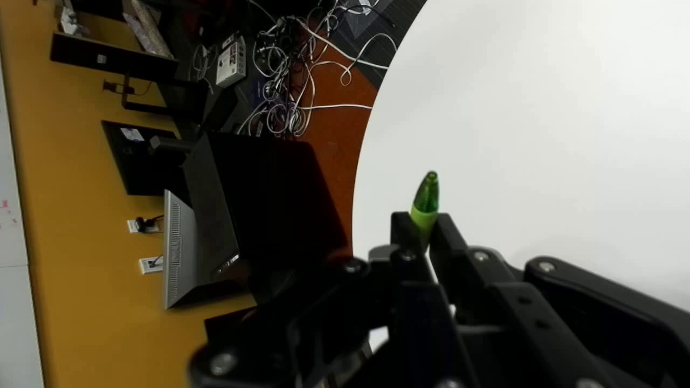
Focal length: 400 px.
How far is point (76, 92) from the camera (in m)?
2.190
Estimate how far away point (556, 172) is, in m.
0.287
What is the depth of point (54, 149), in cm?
185.6
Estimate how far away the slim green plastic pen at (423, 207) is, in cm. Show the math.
Physical size ≈ 1.1 cm
Endpoints: (412, 203), (438, 212)
Size in the image = √((438 - 412)² + (212 - 203)²) = 28 px
Depth = focal length × physical size / size in the image = 400 × 1.1 / 28 = 15.7 cm
